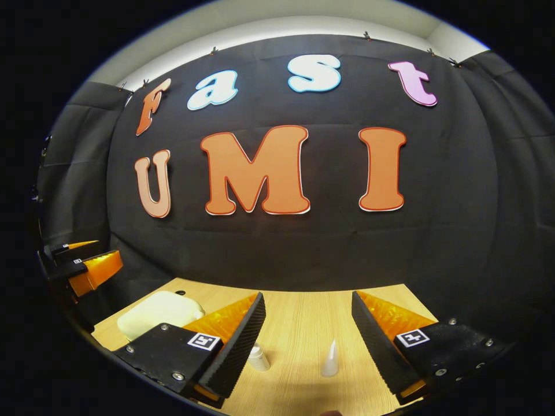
**Question:** In this picture, how far from the camera is point <340, 100> in cm? Answer in JSON.
**Answer:** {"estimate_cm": 47.1}

**Question:** distance from camera to the wooden table located at <296, 315> in cm? Answer in JSON.
**Answer:** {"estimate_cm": 52.9}

**Question:** I'd like to know which is nearer the camera: point <197, 111> or point <374, 125>. Answer in JSON.
**Answer:** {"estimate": "point <374, 125>"}

**Question:** What distance separates point <362, 83> from the camera in cm? Answer in JSON.
**Answer:** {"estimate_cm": 43.8}

